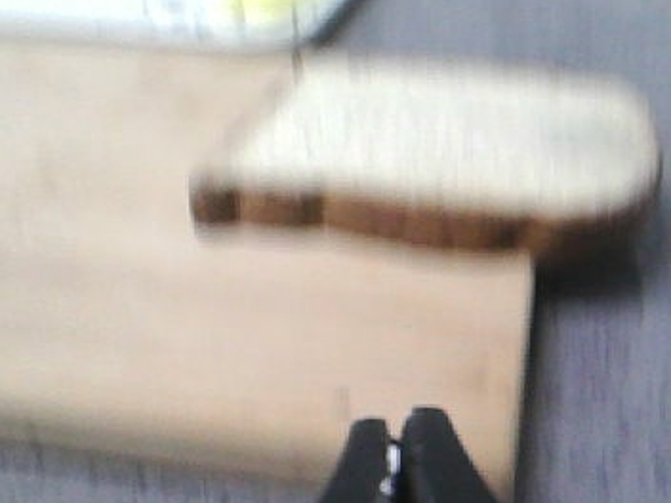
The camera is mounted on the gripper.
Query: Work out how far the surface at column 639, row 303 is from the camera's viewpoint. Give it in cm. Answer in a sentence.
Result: Seen from the camera, the surface at column 639, row 303 lies at a depth of 28.3 centimetres.
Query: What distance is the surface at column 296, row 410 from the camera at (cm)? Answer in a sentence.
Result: The camera is separated from the surface at column 296, row 410 by 22.0 centimetres.
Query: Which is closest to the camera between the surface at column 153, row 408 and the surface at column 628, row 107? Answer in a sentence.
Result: Depth-wise, of the surface at column 153, row 408 and the surface at column 628, row 107, the nearer is the surface at column 153, row 408.
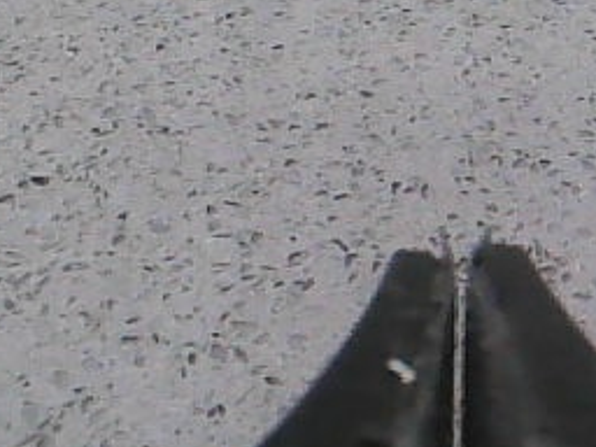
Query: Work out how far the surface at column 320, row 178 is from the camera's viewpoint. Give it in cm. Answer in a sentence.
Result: Seen from the camera, the surface at column 320, row 178 lies at a depth of 20.6 centimetres.
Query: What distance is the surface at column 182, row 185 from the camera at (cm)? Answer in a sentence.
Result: The camera is separated from the surface at column 182, row 185 by 20.7 centimetres.
